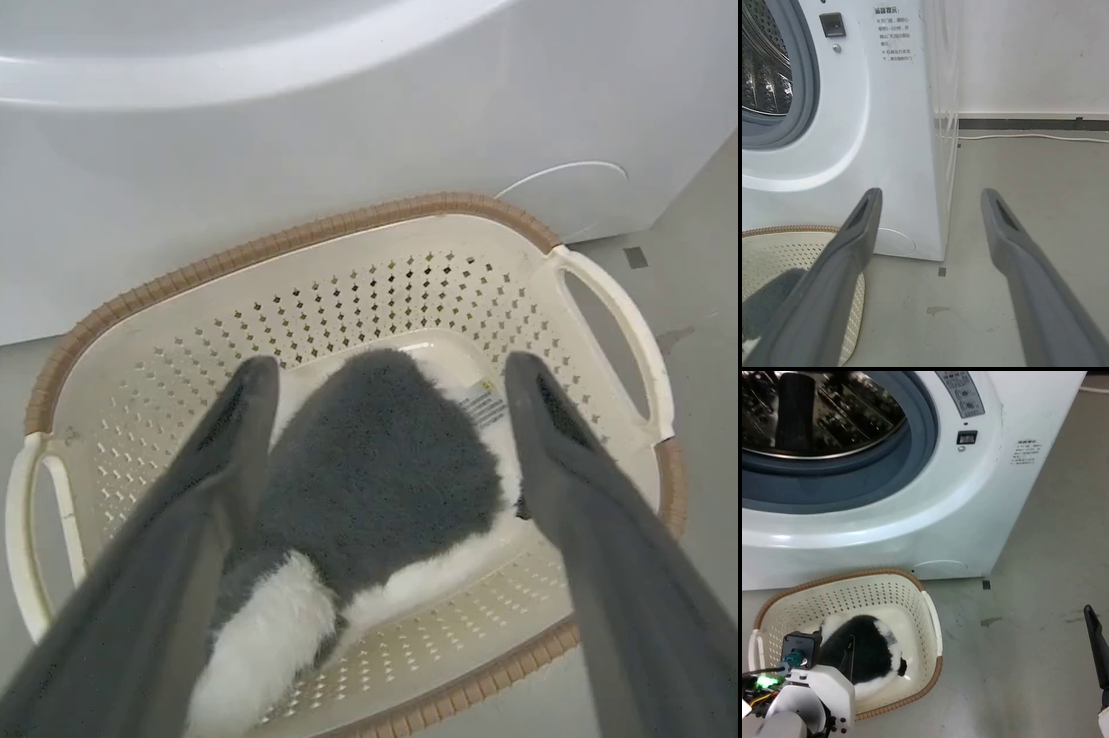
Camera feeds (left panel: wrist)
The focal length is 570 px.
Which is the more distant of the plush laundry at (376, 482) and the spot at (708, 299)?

the spot at (708, 299)

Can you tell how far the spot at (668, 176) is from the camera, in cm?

approx. 40.3 centimeters

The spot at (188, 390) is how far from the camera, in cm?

approx. 35.9 centimeters

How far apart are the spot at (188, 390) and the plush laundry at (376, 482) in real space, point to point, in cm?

approx. 13.6 centimeters

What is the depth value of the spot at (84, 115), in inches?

approx. 10.6 inches

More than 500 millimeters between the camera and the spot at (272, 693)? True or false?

false

